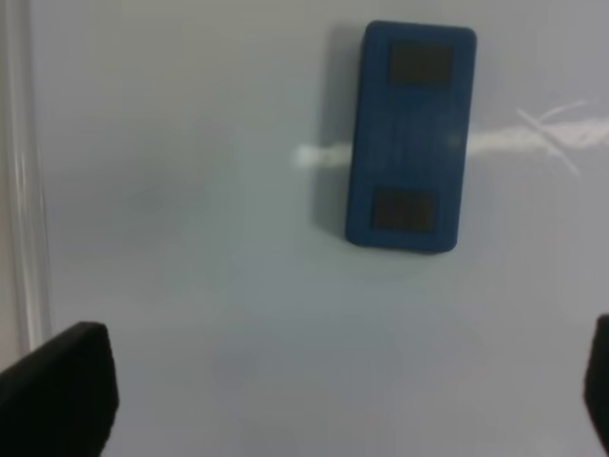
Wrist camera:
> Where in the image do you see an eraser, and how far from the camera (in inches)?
412,136, 11 inches
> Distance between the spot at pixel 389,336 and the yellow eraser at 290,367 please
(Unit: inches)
no yellow eraser in view
